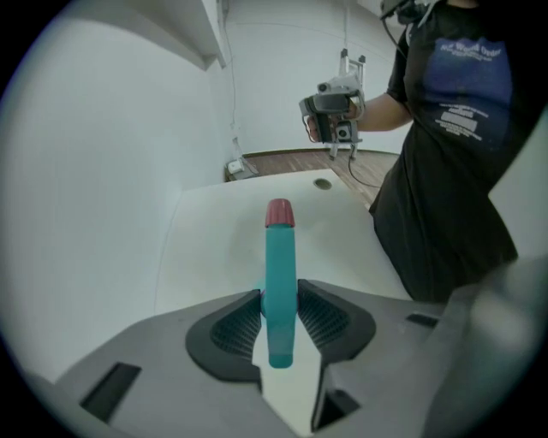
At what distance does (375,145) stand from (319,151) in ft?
4.64

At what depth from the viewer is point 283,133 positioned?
75.82 inches

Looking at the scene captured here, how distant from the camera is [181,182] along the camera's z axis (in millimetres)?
410

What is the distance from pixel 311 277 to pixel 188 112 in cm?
86.7

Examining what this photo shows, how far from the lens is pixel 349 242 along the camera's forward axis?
0.992 feet

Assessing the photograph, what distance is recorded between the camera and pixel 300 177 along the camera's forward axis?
464 mm

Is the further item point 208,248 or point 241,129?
point 241,129

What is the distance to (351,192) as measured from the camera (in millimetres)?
421

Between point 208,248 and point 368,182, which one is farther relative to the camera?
point 368,182

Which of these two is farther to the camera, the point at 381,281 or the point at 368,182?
the point at 368,182

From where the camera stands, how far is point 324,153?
2.24 metres

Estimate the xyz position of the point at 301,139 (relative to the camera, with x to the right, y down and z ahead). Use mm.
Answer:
(457, -1406, 2073)

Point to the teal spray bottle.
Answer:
(280, 264)

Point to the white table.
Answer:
(215, 249)

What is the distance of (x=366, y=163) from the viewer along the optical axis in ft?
6.70

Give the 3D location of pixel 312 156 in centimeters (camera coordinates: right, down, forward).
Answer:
(66.3, -111.3, 215.3)

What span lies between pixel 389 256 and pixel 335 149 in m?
2.34

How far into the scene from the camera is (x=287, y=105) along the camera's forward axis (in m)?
1.60

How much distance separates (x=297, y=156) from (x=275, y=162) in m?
0.45
